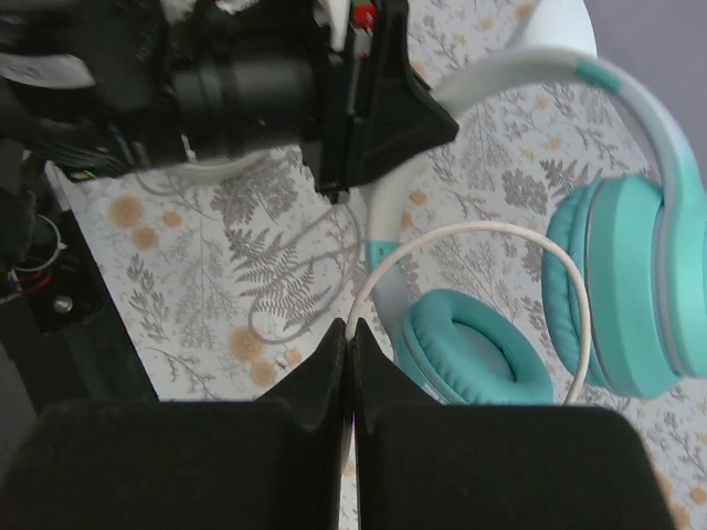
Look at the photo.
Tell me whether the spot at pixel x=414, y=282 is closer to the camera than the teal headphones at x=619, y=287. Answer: Nope
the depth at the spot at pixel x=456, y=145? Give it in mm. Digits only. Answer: 572
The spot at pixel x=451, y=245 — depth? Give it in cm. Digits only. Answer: 55.0
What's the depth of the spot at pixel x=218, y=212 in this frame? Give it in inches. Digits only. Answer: 20.9
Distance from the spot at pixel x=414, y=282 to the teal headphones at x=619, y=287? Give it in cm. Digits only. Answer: 39.1
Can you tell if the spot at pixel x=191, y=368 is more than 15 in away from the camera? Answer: Yep
